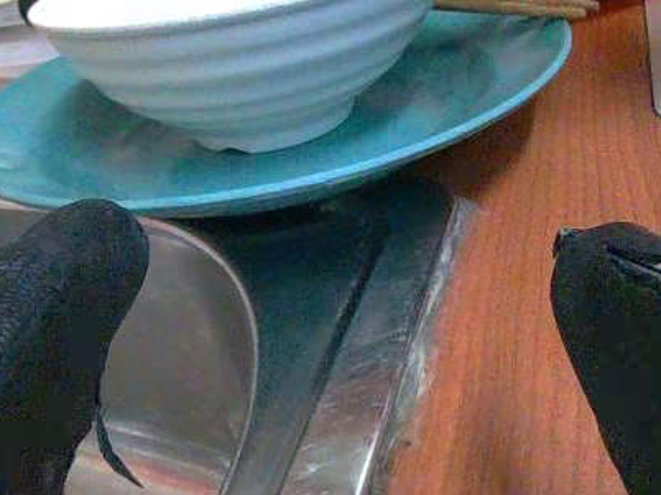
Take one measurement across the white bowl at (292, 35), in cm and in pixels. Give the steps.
Actual span: about 11.8 cm
Opposite edges: (85, 77), (428, 8)
Apparent span = sqrt((428 - 85)^2 + (77 - 8)^2) = 350 px
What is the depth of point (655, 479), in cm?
7.4
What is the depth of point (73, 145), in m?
0.268
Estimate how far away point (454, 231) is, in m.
0.207
